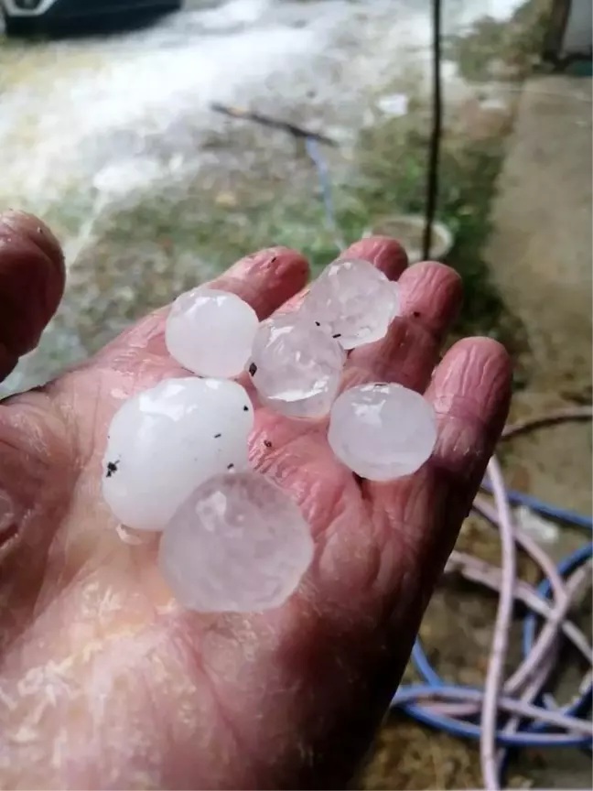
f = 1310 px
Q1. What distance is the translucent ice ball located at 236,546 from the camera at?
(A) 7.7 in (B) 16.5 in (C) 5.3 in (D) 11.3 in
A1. D

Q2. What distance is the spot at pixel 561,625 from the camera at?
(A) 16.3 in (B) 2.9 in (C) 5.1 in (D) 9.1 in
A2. A

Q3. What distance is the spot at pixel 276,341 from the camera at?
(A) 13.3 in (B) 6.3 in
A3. A

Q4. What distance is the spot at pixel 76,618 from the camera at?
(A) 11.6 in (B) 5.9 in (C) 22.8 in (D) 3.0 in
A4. A

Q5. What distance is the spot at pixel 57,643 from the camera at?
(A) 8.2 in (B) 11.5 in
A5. B

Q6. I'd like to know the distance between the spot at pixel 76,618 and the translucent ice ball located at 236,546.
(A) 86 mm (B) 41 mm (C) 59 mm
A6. B

